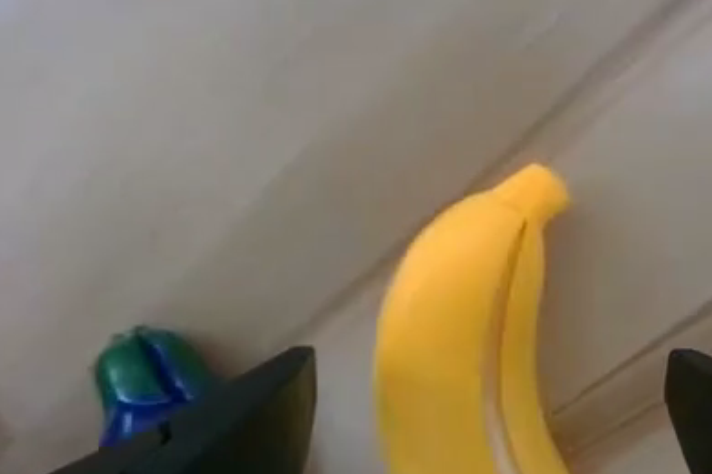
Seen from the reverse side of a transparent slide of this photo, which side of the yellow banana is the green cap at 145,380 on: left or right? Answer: right
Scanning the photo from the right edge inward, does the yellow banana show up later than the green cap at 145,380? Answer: no
